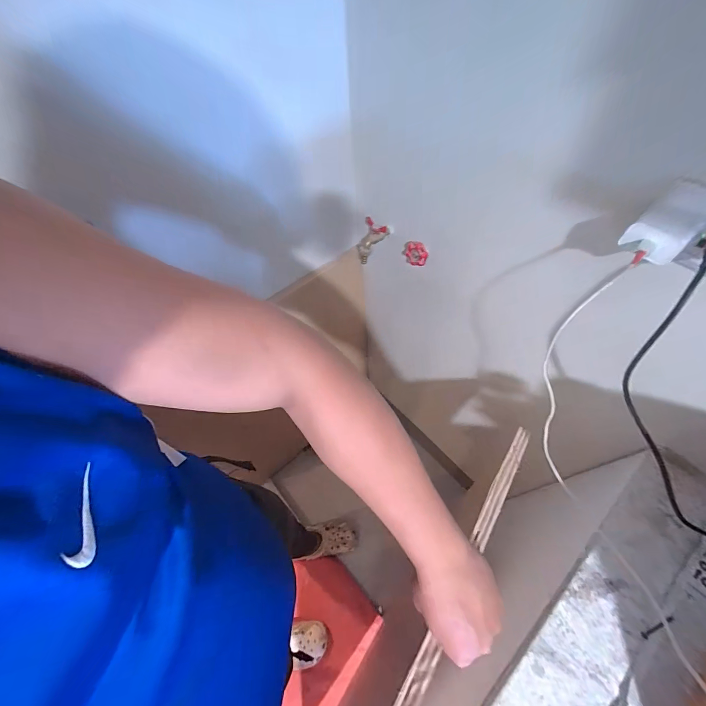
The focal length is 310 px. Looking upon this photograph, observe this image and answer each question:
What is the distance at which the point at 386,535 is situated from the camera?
48.11 inches

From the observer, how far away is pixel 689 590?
398mm

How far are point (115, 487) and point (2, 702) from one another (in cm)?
8.3

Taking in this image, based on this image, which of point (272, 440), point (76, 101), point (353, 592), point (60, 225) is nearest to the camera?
point (60, 225)

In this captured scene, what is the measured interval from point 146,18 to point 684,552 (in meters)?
0.898

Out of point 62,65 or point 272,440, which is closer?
point 62,65

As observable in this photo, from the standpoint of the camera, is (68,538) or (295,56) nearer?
(68,538)

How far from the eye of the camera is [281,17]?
0.252 m

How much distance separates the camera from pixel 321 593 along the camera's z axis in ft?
3.755

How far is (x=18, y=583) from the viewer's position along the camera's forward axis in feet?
0.414

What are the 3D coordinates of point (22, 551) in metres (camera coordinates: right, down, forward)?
(-0.134, 0.081, 0.128)

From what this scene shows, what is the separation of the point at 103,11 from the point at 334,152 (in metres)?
0.325

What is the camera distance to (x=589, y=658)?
0.373 meters

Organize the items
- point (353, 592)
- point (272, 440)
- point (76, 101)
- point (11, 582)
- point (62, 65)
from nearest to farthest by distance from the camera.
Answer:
point (11, 582), point (62, 65), point (76, 101), point (353, 592), point (272, 440)

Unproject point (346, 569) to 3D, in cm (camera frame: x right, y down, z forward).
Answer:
(-2.5, 81.3, 117.7)

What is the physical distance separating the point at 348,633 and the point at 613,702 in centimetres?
97.3

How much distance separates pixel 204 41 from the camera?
0.326 m

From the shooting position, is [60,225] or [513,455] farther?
[513,455]

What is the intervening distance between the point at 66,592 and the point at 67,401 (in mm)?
86

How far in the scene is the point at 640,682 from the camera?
37.2 cm

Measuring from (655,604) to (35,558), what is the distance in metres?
0.621

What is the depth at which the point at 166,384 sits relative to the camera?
200 mm

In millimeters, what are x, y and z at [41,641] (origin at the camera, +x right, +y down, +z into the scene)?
(-136, 126, 138)
